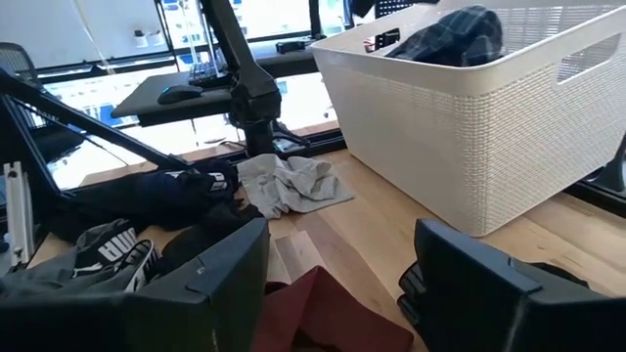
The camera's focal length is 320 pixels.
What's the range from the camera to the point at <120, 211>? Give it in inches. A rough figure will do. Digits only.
18
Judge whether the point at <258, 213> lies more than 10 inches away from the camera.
Yes
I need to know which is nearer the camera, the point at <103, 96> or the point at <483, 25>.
point at <483, 25>
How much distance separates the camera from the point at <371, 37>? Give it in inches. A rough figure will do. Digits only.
23
